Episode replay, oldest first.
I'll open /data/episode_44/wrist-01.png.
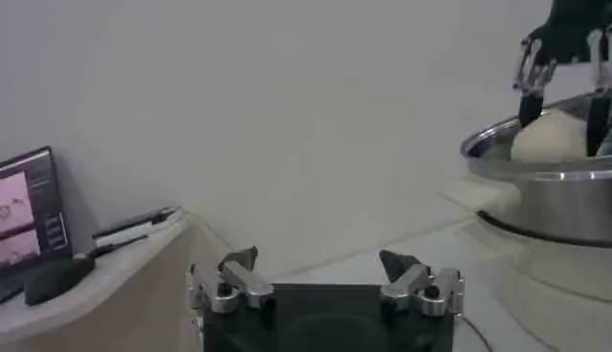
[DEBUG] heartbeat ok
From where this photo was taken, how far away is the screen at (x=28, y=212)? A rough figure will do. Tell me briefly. Roughly 679 millimeters from the viewpoint.
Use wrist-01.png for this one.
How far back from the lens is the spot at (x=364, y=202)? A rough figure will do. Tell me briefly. 683 millimeters, roughly.
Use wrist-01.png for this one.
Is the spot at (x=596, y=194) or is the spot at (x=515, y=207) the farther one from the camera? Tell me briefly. My answer is the spot at (x=515, y=207).
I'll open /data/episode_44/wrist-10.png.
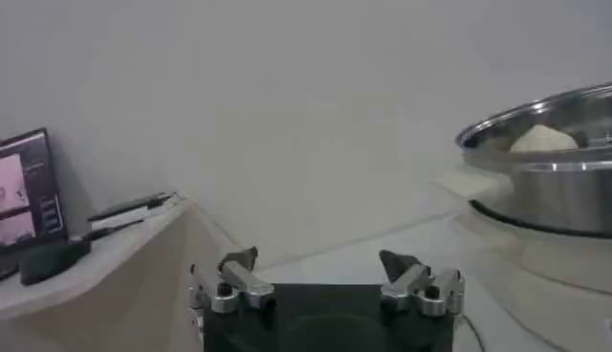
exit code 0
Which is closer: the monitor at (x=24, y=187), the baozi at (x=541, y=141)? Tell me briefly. The nearer one is the baozi.
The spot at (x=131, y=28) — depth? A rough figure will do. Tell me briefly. That's 637 millimeters.
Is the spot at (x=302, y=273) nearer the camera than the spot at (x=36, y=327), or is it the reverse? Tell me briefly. Looks like the spot at (x=302, y=273).
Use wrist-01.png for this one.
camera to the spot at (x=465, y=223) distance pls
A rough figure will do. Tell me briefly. Estimated at 659 millimeters.
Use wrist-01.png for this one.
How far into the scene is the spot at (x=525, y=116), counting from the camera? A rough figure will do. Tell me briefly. 362 millimeters from the camera.
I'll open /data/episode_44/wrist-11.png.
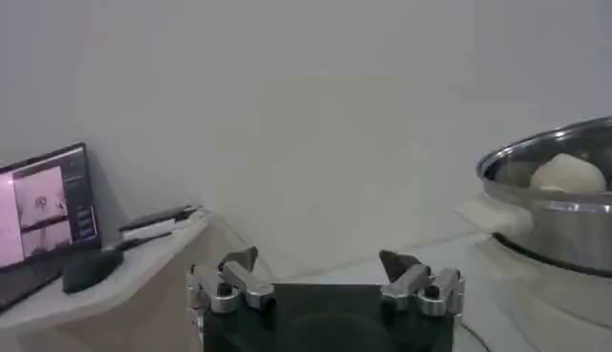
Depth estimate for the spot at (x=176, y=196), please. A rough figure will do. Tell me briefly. I'd say 753 millimeters.
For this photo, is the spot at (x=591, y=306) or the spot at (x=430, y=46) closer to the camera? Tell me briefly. The spot at (x=591, y=306) is nearer.
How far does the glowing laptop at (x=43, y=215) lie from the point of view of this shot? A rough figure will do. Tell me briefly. I'd estimate 735 millimeters.
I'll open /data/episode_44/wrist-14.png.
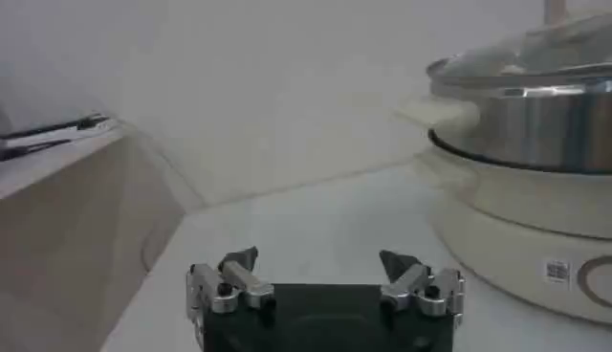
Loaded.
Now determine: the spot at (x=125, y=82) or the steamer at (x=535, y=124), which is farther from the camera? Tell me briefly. Probably the spot at (x=125, y=82).
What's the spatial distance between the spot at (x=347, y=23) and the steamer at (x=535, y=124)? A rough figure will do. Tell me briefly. That's roughly 427 millimeters.
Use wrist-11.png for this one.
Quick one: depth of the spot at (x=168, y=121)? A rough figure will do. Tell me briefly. Roughly 713 millimeters.
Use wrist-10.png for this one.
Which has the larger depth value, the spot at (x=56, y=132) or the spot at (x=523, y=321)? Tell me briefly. The spot at (x=56, y=132) sits farther back.
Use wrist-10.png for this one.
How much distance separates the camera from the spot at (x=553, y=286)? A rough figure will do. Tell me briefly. It's about 302 millimeters away.
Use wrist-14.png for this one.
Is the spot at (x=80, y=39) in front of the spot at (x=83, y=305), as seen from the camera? Yes.
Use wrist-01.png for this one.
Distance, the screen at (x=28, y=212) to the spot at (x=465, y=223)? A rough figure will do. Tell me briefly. I get 937 millimeters.
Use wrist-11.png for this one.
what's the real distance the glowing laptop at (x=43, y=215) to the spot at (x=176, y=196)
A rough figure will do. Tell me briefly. About 311 millimeters, straight-line.
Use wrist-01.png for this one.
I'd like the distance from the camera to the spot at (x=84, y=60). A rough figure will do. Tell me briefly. 661 millimeters from the camera.
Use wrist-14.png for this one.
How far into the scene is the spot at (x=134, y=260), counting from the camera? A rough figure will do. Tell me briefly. That's 765 millimeters.
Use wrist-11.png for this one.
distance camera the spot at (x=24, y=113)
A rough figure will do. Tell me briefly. That's 755 millimeters.
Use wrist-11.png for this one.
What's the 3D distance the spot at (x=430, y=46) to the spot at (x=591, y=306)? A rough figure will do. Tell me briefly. Just about 493 millimeters.
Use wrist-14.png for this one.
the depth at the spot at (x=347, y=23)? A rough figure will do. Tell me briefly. 571 millimeters.
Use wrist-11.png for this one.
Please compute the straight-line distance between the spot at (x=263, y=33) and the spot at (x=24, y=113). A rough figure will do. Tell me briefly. Around 618 millimeters, point to point.
